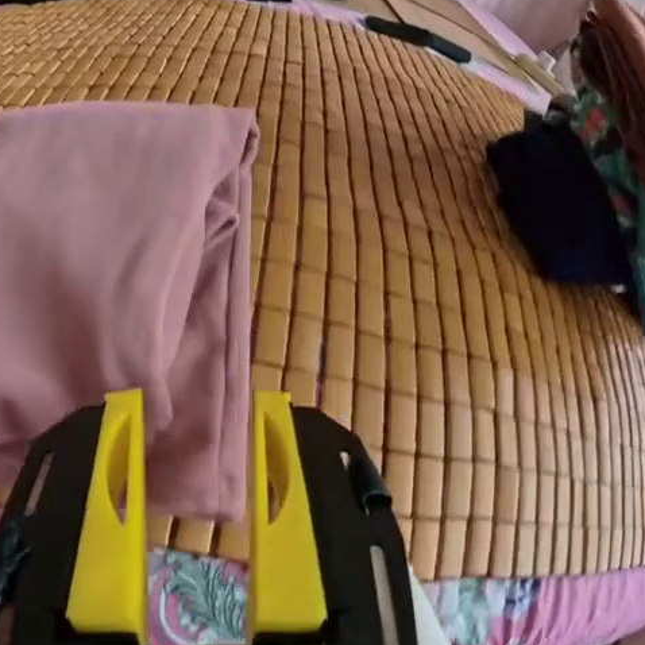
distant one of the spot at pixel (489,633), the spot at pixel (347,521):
The spot at pixel (489,633)
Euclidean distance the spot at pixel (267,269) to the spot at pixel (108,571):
253 mm
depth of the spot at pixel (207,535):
188 mm
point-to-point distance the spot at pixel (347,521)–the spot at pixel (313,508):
8 mm
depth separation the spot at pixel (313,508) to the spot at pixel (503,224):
363 mm
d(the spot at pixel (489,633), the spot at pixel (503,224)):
408 mm
